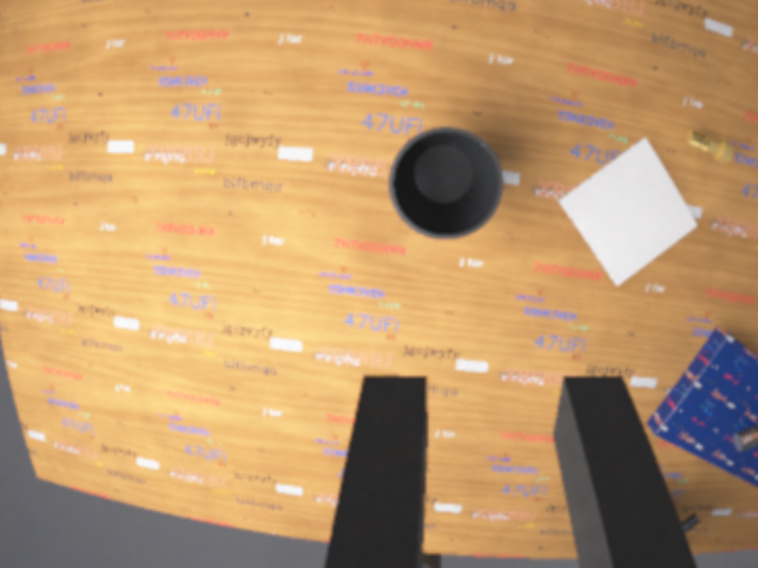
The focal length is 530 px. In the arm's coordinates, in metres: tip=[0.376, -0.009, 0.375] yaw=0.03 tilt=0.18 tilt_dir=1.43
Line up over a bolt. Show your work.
Bolt: at (710, 146)
Where the gripper would land: (450, 200)
Error right in the image: about 0.217 m
Error up in the image: about 0.057 m
Image right, in the arm's axes = (cos(yaw), sin(yaw)) = (cos(0.03), sin(0.03)) = (1.000, 0.030)
Image up, in the arm's axes = (-sin(yaw), cos(yaw)) = (-0.030, 1.000)
Move = error right * image right + error up * image up = 0.217 * (1.000, 0.030) + 0.057 * (-0.030, 1.000) = (0.215, 0.064) m
Target = tip + move = (0.376, -0.009) + (0.215, 0.064) = (0.591, 0.055) m
Distance to move = sqrt(0.215^2 + 0.064^2) = 0.224 m
Lined up before the move (within 0.02 m)? 0.224 >= 0.02, so no
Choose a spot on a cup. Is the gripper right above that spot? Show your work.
Cup: at (446, 182)
Where the gripper would land: (450, 200)
Error right in the image: about -0.003 m
Error up in the image: about 0.014 m
Image right, in the arm's axes = (cos(yaw), sin(yaw)) = (cos(0.03), sin(0.03)) = (1.000, 0.030)
Image up, in the arm's axes = (-sin(yaw), cos(yaw)) = (-0.030, 1.000)
Move = error right * image right + error up * image up = -0.003 * (1.000, 0.030) + 0.014 * (-0.030, 1.000) = (-0.003, 0.014) m
Target = tip + move = (0.376, -0.009) + (-0.003, 0.014) = (0.373, 0.005) m
Distance to move = sqrt((-0.003)^2 + 0.014^2) = 0.014 m
Lined up (within 0.02 m)? 0.014 < 0.02, so yes
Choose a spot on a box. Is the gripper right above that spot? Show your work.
Box: at (733, 406)
Where the gripper would land: (450, 200)
Error right in the image: about 0.283 m
Error up in the image: about -0.187 m
Image right, in the arm's axes = (cos(yaw), sin(yaw)) = (cos(0.03), sin(0.03)) = (1.000, 0.030)
Image up, in the arm's axes = (-sin(yaw), cos(yaw)) = (-0.030, 1.000)
Move = error right * image right + error up * image up = 0.283 * (1.000, 0.030) + (-0.187) * (-0.030, 1.000) = (0.289, -0.179) m
Target = tip + move = (0.376, -0.009) + (0.289, -0.179) = (0.665, -0.188) m
Distance to move = sqrt(0.289^2 + (-0.179)^2) = 0.340 m
Lined up (within 0.02 m)? 0.340 >= 0.02, so no
